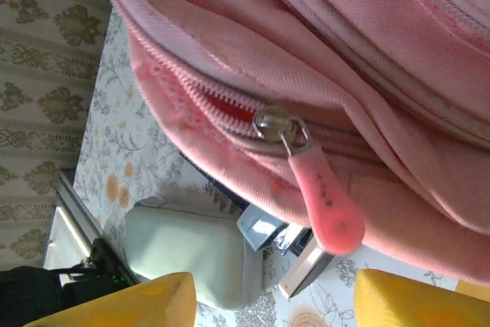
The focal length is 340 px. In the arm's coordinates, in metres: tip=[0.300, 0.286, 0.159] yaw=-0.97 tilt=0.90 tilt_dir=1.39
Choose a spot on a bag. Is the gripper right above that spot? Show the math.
Bag: pixel (426, 53)
Spot straight below the gripper: (437, 241)
Gap right in the image ~ 0.036 m, ignoring height (the point only appears left of the landing spot because of the viewpoint)
Gap up in the image ~ 0.068 m
Image right, in the arm's axes = (cos(yaw), sin(yaw)) = (cos(-0.97), sin(-0.97)) = (0.565, -0.825)
Image up, in the arm's axes = (-sin(yaw), cos(yaw)) = (0.825, 0.565)
Move = gap right * image right + gap up * image up = 0.036 * (0.565, -0.825) + 0.068 * (0.825, 0.565) = (0.076, 0.009) m
Goal = tip + move = (0.300, 0.286) + (0.076, 0.009) = (0.376, 0.295) m
Length of the move = sqrt(0.076**2 + 0.009**2) = 0.077 m
Lined up (within 0.02 m)? 0.077 >= 0.02, so no
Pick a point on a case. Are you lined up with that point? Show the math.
Case: pixel (185, 253)
Spot straight below the gripper: (437, 241)
Gap right in the image ~ -0.184 m
Gap up in the image ~ -0.015 m
Image right, in the arm's axes = (cos(yaw), sin(yaw)) = (cos(-0.97), sin(-0.97)) = (0.565, -0.825)
Image up, in the arm's axes = (-sin(yaw), cos(yaw)) = (0.825, 0.565)
Move = gap right * image right + gap up * image up = -0.184 * (0.565, -0.825) + (-0.015) * (0.825, 0.565) = (-0.116, 0.143) m
Goal = tip + move = (0.300, 0.286) + (-0.116, 0.143) = (0.184, 0.429) m
Length of the move = sqrt((-0.116)**2 + 0.143**2) = 0.184 m
Lined up (within 0.02 m)? 0.184 >= 0.02, so no
